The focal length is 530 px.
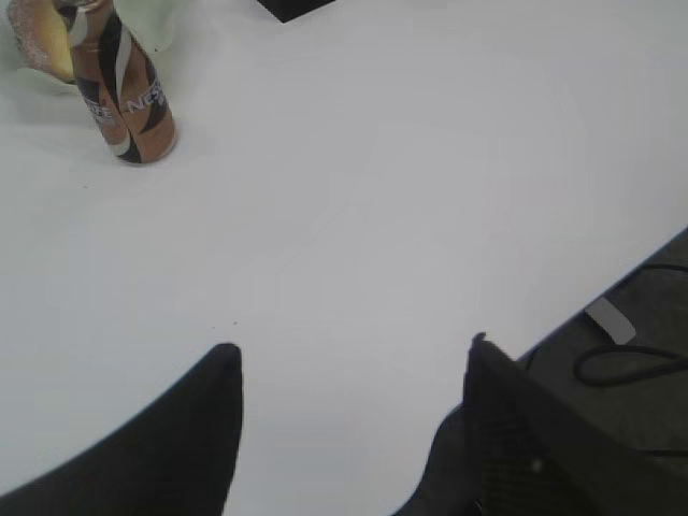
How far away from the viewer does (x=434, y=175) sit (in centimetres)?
45.4

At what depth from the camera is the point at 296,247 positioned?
0.411m

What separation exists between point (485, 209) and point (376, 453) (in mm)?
213

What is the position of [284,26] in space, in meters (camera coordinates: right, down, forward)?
(-0.063, -0.226, 0.560)

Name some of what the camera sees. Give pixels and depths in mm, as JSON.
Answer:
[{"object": "coffee", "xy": [131, 103], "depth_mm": 398}]

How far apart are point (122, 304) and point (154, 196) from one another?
0.323 feet

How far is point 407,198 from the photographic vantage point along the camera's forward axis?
1.446ft

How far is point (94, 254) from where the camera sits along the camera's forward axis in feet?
1.326

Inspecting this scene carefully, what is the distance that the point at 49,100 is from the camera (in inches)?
19.41

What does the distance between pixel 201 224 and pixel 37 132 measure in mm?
183

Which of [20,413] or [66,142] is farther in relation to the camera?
[66,142]

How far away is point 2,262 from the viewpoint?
1.307 feet

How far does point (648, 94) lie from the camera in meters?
0.514

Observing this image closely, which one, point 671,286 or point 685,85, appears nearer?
point 685,85

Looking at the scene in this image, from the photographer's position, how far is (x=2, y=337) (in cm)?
36.7

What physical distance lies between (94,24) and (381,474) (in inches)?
13.43

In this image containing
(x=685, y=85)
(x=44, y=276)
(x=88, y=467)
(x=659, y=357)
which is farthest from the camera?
(x=659, y=357)

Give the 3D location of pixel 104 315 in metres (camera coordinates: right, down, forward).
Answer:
(-0.169, 0.053, 0.377)
